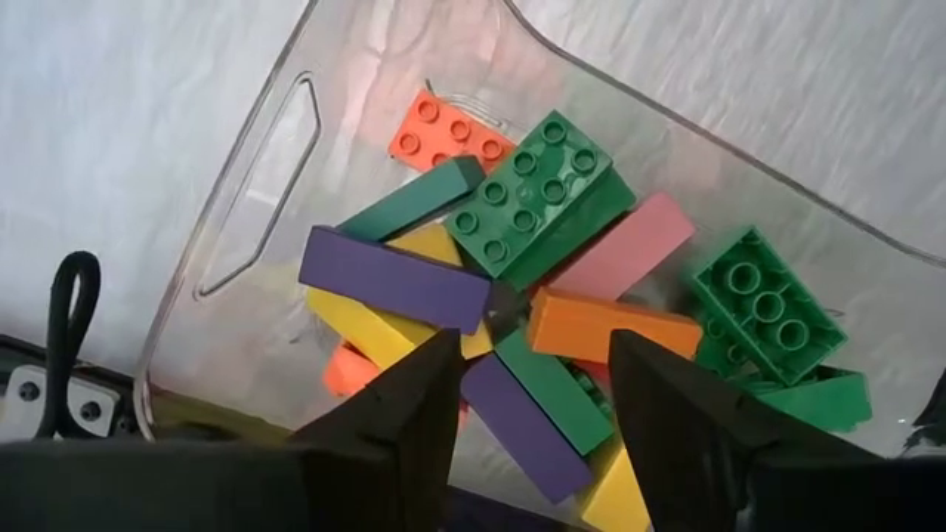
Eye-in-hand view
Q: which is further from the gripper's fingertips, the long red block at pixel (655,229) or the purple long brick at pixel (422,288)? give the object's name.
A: The long red block
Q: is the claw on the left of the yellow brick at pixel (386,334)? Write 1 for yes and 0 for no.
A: 0
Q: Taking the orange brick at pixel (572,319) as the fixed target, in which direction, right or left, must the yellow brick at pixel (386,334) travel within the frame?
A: Right
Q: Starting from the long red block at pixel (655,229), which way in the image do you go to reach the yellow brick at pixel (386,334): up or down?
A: Down
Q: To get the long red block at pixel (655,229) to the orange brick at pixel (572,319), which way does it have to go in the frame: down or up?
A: Down
